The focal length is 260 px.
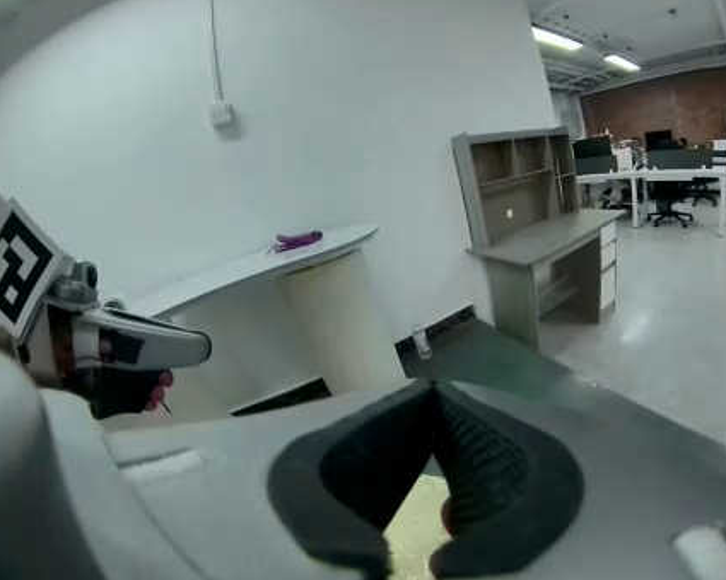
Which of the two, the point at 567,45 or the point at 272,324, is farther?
the point at 567,45

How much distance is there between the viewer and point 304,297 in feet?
2.41

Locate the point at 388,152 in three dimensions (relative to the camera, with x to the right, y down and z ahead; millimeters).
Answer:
(95, -626, 1080)

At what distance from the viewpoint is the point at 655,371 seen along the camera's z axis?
777 mm

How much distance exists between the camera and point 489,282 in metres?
1.34

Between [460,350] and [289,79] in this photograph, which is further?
[460,350]

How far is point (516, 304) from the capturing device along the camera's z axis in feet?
3.79

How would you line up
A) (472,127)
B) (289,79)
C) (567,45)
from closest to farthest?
(289,79) < (472,127) < (567,45)

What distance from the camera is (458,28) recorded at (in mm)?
925

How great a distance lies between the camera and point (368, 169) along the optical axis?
108.4cm

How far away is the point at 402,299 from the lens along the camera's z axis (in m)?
1.30

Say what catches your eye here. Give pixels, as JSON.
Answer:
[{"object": "stool", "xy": [409, 553]}]

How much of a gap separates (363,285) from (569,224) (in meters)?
1.27

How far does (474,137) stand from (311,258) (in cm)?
100.9

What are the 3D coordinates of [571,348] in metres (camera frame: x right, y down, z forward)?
(1.202, 0.399, 1.209)

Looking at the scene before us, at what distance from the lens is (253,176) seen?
1000mm

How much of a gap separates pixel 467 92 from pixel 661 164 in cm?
291.5

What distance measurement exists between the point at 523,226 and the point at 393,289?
930mm
